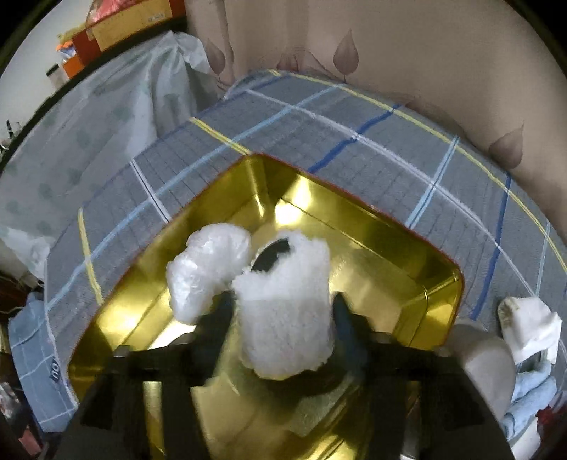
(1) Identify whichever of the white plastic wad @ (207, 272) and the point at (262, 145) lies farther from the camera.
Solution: point at (262, 145)
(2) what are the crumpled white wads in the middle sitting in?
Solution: a shiny gold-colored container
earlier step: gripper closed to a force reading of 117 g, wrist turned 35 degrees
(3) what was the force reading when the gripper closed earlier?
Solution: the force reading was 117 g.
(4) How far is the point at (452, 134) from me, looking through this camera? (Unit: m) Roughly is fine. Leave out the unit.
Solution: 0.22
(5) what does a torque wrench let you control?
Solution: how tightly a bolt or nut is turned
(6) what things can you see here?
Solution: i can see a gold-colored container, crumpled white wads, a striped cloth, a greyish plastic-looking sheet, a leaf-patterned surface and dark gripper fingers.
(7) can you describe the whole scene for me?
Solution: a shiny gold-colored container sits on a striped, plaid-looking cloth with a couple of crumpled white wads inside it. blurry dark gripper fingers reach in from the bottom of the view. there's a beige surface with a leaf pattern behind, and more crumpled stuff off to the right.
